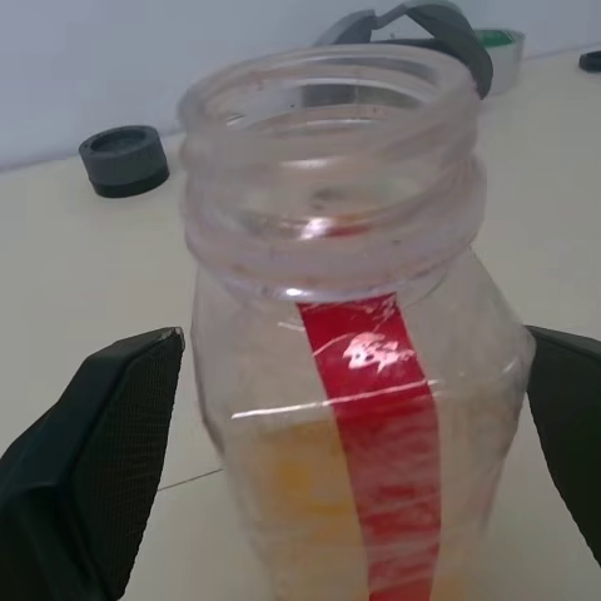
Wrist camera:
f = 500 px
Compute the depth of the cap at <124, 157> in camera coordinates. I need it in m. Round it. 0.35
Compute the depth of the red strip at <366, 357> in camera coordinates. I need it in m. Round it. 0.07
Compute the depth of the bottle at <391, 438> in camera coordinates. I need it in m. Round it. 0.07
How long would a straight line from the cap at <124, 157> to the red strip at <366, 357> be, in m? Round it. 0.33
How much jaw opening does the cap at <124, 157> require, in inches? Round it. 2
